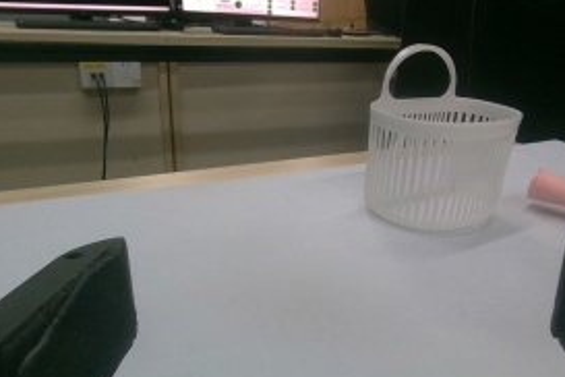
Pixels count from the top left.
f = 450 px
Question: Work out how far the basket is from the camera's viewpoint.
(A) 0.337 meters (B) 0.598 meters
Answer: A

Question: From this photo, how wide is the basket?
(A) 0.198 meters (B) 0.119 meters
Answer: B

